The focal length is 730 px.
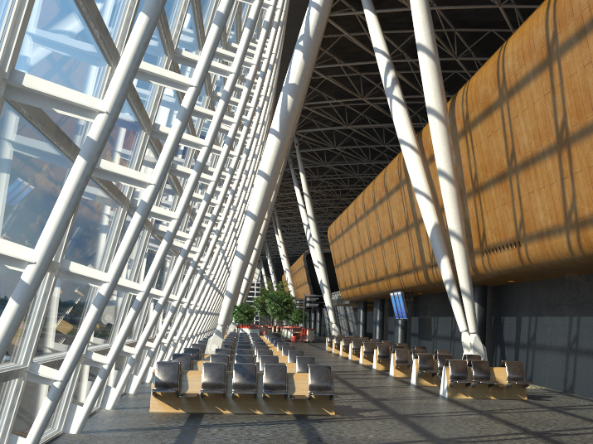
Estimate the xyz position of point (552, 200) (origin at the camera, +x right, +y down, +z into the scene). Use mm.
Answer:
(5386, -446, 15342)

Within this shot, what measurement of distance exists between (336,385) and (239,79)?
9364 mm

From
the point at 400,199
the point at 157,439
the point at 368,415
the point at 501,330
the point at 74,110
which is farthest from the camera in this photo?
the point at 400,199

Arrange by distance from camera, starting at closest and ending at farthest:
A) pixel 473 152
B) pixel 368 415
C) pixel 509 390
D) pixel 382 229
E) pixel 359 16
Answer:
pixel 368 415
pixel 509 390
pixel 473 152
pixel 382 229
pixel 359 16

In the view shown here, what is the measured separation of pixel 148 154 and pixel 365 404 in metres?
6.65

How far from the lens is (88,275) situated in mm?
7729

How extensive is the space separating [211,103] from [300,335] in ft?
133

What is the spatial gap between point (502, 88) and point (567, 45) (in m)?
3.27

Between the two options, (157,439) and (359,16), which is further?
(359,16)

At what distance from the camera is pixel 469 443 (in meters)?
9.98

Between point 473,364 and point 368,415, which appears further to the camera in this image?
point 473,364

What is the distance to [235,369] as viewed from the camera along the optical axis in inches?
507

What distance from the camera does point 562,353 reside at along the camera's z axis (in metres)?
18.8

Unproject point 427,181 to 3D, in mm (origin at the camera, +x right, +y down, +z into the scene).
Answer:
(4149, -1257, 23351)

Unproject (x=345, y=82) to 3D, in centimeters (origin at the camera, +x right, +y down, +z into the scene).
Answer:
(322, -898, 4911)

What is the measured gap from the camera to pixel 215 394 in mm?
12748

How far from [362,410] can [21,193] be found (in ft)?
29.1

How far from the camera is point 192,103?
800 cm

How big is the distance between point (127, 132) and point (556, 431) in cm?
793

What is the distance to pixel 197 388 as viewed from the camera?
41.9ft

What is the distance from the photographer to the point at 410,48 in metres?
43.7

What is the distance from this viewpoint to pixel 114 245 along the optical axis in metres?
10.5

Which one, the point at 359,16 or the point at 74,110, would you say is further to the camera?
the point at 359,16
